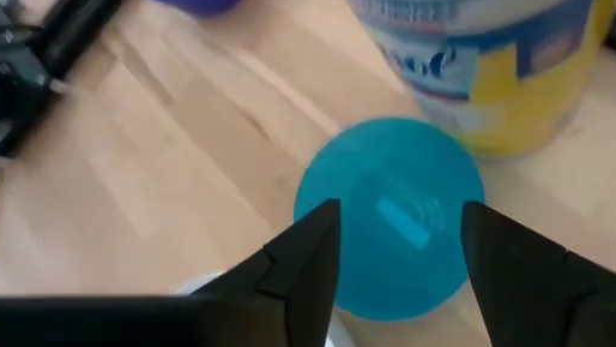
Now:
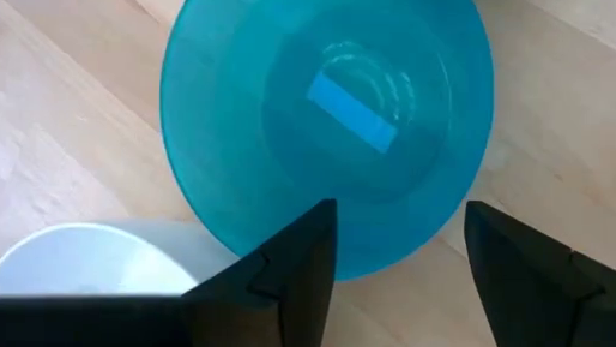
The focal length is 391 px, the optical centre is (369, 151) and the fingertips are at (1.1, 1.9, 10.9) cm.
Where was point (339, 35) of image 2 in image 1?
[395, 175]
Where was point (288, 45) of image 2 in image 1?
[363, 177]
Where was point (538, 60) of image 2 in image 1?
[519, 203]
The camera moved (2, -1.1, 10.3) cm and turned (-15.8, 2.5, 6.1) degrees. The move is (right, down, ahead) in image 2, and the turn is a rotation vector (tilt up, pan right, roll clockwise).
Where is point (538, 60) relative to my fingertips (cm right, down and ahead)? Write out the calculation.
Same point in image 1: (519, 203)
Lens distortion: small
With the camera's turn undone = (519, 203) rotated by (15.8, -2.5, -6.1) degrees = (500, 79)
Disparity in x = 500 - 538 = -38 px
Pixels from centre = 500 - 369 = 131 px
Depth = (focal length · move right - pixels from centre · move ahead) / disparity = (391 · 2 - 131 · 10.3) / (-38) = (782 - 1349.3) / (-38) = -567.3 / (-38) = 14.9 cm
Right of the camera = (x - centre x) · depth / focal length = (538 - 369) · 14.9 / 391 = 6.4 cm
Down from the camera = (y - centre y) · depth / focal length = (60 - 151) · 14.9 / 391 = -3.5 cm
From the fingertips = (right, down, depth) - fingertips = (6.4, -3.5, 14.9) - (1.1, 1.9, 10.9) = (5.3, -5.4, 4.0) cm
Between the fingers? no
